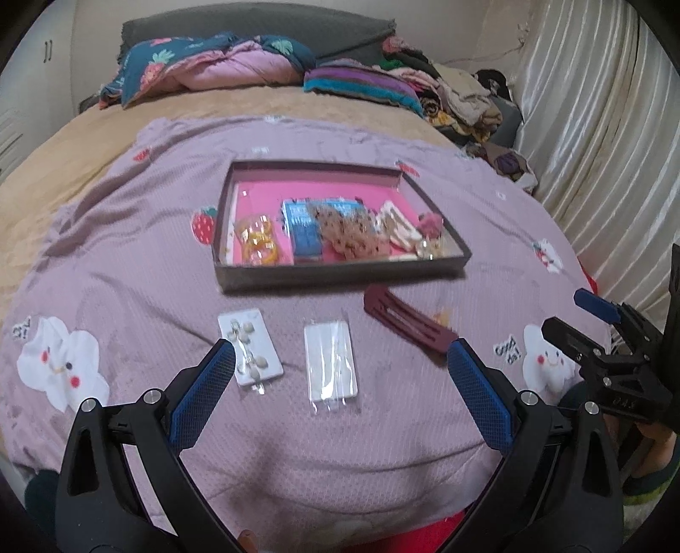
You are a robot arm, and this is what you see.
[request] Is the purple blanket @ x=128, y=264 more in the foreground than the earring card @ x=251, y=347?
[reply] nope
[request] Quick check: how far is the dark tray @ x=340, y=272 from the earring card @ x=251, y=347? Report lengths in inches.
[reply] Close to 4.4 inches.
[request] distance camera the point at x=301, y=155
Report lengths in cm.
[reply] The point at x=301, y=155 sits about 46.7 centimetres away.
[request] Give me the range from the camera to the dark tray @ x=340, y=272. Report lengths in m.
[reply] That's 0.260 metres.
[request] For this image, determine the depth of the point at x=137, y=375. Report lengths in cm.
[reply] Maybe 16.6 centimetres.
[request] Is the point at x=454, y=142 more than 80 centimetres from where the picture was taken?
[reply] yep
